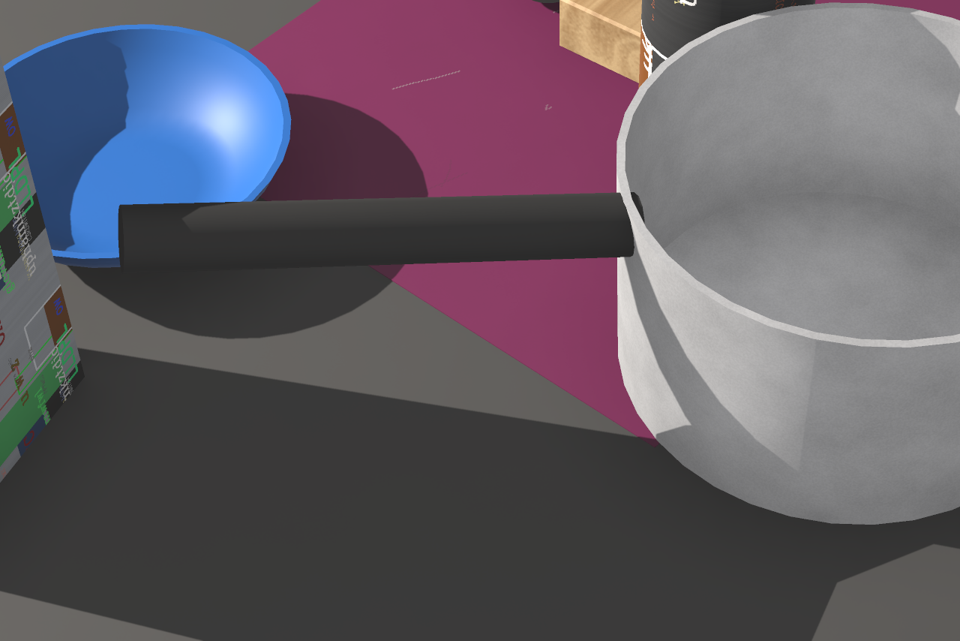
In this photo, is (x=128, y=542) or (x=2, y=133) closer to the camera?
(x=2, y=133)

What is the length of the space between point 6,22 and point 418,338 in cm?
27.0

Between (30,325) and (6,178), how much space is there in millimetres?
65

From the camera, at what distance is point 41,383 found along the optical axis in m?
0.732

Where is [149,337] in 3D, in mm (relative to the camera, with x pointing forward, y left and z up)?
(773, 126, -6)

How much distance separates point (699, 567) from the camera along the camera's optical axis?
2.277ft

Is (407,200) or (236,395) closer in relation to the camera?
(407,200)

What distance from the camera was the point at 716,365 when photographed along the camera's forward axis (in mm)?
669

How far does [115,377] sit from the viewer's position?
0.760m

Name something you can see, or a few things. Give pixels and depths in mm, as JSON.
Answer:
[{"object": "bowl", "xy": [142, 128], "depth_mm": 847}]

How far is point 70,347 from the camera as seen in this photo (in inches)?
29.27

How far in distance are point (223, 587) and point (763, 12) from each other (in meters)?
0.285

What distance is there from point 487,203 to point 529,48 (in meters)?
0.227

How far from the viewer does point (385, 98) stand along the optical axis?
86.1 cm

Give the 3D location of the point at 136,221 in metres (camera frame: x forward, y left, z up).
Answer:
(0.637, 0.108, 0.031)

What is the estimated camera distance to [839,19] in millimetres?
748

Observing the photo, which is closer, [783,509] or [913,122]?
[783,509]

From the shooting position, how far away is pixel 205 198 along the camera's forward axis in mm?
817
